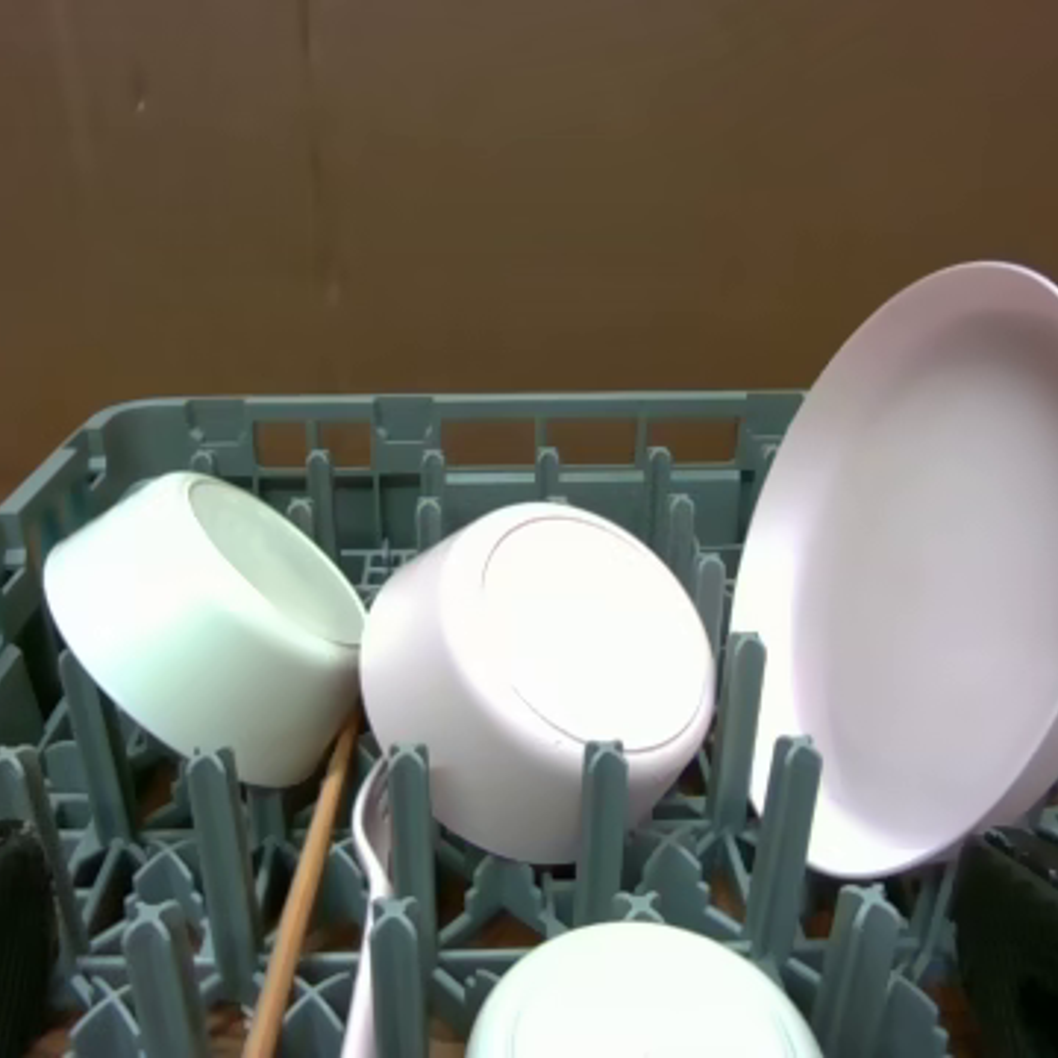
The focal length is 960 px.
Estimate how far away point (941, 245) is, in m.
0.553
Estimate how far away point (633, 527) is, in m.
0.502
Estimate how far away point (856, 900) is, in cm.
20.4
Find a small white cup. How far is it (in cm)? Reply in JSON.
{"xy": [201, 601], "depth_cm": 28.5}
